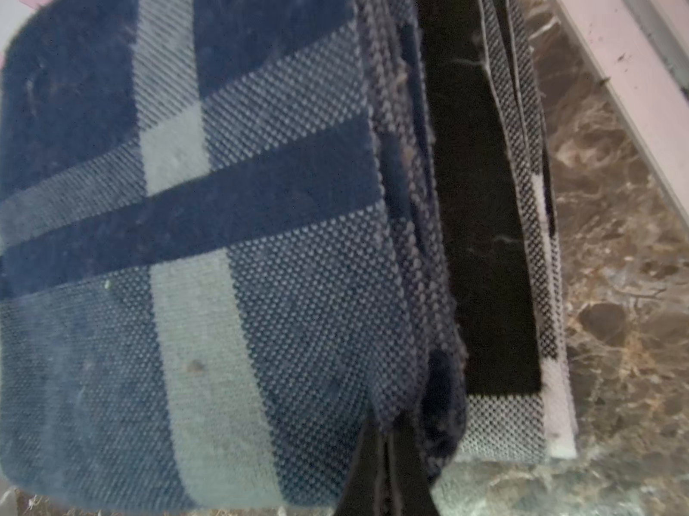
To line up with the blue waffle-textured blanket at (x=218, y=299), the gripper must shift left.
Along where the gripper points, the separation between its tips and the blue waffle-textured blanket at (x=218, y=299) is 11 millimetres.
